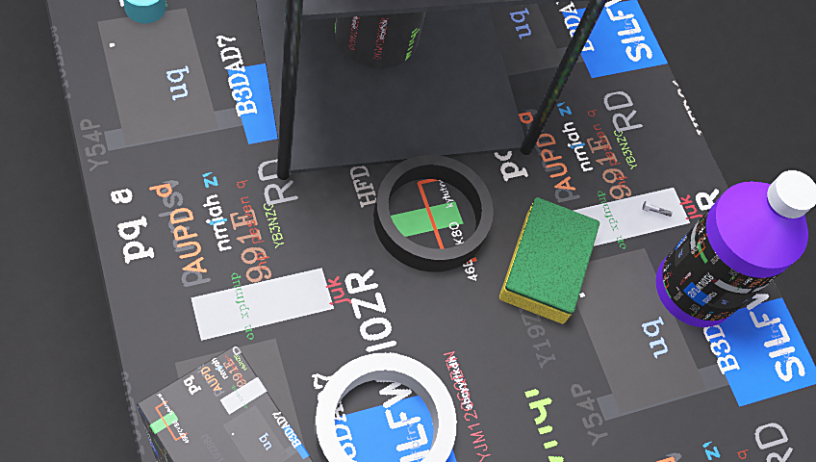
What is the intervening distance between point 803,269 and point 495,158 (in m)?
0.948

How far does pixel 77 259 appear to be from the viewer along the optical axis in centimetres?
144.8

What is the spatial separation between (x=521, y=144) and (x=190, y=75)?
11.37 inches

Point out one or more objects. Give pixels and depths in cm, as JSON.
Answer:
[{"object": "bottle", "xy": [736, 248], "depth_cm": 71.3}]

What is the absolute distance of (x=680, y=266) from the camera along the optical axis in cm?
78.3

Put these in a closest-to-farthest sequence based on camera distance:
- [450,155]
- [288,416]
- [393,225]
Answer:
[288,416], [393,225], [450,155]

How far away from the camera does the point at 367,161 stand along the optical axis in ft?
2.746

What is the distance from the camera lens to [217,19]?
88.4 centimetres

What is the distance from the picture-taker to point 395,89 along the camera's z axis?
87.2 centimetres

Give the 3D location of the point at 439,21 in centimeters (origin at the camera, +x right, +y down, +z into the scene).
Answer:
(2.8, -19.0, 91.1)

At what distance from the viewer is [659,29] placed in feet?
5.875

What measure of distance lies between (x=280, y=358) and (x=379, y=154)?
19.5 centimetres

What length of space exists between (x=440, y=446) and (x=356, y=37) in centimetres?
34.5

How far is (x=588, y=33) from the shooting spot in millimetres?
715

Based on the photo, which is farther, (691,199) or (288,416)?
(691,199)

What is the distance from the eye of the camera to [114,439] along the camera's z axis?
1346 millimetres

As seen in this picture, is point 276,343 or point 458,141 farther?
point 458,141

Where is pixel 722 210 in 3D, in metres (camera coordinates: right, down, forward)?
(0.226, -0.015, 0.723)
